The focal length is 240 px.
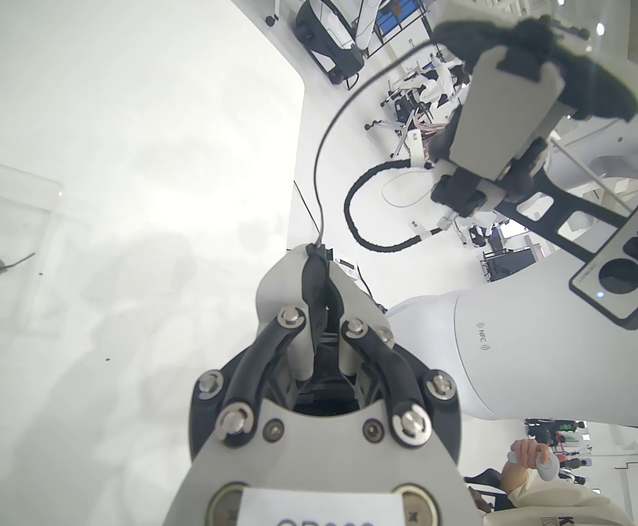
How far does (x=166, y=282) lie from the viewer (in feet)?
0.720

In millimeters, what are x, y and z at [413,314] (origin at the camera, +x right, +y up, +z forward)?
(162, -94, 436)

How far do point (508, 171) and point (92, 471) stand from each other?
0.979 ft

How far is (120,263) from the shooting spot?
0.196m

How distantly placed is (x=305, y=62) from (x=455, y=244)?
3.207 metres

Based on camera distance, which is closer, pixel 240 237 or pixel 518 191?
pixel 518 191

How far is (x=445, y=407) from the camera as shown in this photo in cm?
6.6

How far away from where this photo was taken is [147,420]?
17.8 centimetres

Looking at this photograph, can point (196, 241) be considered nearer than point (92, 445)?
No

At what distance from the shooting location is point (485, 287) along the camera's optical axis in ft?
1.285

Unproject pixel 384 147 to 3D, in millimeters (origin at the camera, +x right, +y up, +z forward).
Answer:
(748, 1467, 2996)

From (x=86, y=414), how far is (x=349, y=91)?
3.215 m

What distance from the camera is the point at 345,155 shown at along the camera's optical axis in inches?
85.83

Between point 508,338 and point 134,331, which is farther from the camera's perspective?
point 508,338

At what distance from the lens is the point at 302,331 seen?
8.8 cm

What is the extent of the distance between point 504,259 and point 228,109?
192.05 inches

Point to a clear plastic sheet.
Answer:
[25, 199]

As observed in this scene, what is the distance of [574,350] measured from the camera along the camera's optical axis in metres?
0.257
